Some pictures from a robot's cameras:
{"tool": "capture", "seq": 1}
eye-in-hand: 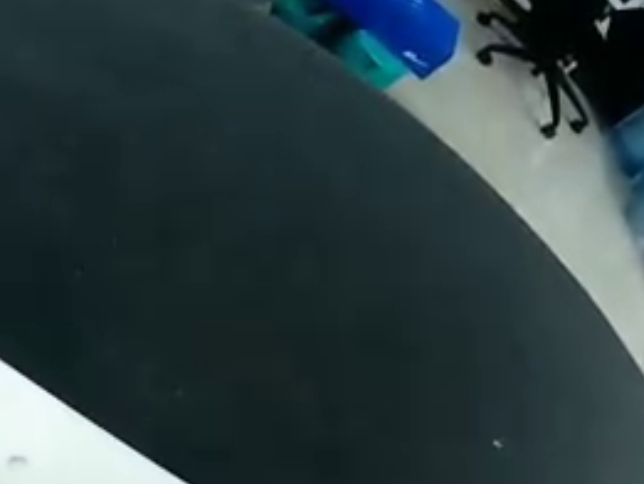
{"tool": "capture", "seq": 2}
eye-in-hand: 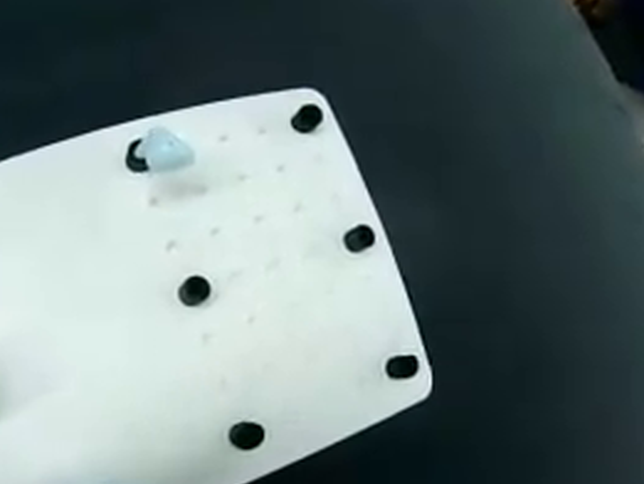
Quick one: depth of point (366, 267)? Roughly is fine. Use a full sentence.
Along the camera's viewing axis, point (366, 267) is 0.24 meters out.
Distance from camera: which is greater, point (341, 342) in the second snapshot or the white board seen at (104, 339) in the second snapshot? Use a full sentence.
Out of point (341, 342) in the second snapshot and the white board seen at (104, 339) in the second snapshot, the one further from the camera is point (341, 342) in the second snapshot.
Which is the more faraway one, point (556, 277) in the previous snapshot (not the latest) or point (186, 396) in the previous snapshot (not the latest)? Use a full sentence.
Of point (556, 277) in the previous snapshot (not the latest) and point (186, 396) in the previous snapshot (not the latest), the one sitting further away is point (556, 277) in the previous snapshot (not the latest).
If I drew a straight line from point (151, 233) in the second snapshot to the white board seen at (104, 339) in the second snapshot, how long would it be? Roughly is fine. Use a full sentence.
distance from point (151, 233) in the second snapshot to the white board seen at (104, 339) in the second snapshot is roughly 0.05 meters
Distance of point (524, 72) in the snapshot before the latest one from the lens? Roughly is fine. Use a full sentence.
The distance between the camera and point (524, 72) in the snapshot before the latest one comes out to 2.26 meters.
